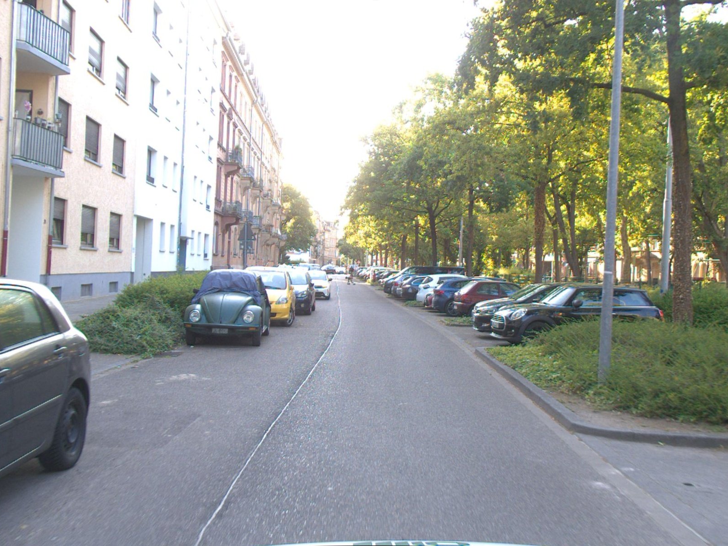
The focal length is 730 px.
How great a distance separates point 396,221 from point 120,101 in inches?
1479

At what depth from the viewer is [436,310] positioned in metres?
32.7

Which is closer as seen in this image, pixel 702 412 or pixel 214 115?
pixel 702 412

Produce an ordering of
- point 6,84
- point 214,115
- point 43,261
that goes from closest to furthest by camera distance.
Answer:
point 6,84, point 43,261, point 214,115

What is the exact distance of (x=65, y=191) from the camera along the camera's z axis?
21.8 metres

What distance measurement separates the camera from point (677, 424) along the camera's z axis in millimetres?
7629

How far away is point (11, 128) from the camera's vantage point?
57.9 feet

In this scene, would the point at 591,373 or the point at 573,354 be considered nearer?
the point at 591,373

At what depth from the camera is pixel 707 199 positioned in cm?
3231

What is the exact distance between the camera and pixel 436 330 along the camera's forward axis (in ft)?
69.2

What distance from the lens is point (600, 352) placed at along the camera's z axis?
10.5m

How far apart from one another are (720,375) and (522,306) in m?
7.89

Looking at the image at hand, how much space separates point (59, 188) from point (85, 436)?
56.7ft

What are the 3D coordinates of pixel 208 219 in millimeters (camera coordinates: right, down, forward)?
(-9921, -3251, 47033)

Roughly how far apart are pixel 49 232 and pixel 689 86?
54.4 feet

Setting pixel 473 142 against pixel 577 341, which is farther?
pixel 473 142

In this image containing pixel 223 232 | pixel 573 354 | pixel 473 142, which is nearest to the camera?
pixel 573 354

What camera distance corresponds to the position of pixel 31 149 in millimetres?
18515

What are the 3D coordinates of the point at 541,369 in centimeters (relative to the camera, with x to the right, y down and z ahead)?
(263, 136, 1084)

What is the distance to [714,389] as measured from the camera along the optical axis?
314 inches

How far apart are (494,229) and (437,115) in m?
40.2

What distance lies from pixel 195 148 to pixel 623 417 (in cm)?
3684

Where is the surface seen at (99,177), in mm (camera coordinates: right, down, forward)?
(-9017, -3106, 25116)
